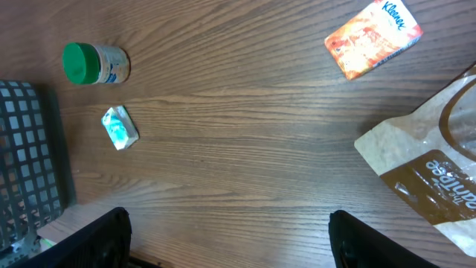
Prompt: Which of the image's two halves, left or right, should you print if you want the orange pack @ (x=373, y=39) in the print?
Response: right

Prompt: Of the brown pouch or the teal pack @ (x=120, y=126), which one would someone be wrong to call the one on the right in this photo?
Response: the teal pack

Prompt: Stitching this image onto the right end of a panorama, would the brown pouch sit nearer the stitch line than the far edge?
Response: no

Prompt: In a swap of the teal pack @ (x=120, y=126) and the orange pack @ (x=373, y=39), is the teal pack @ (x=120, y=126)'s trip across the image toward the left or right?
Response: right

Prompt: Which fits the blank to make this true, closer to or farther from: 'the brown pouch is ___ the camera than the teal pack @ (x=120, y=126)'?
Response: closer to

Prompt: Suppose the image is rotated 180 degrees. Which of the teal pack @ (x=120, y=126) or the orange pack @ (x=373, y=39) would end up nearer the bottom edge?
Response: the orange pack

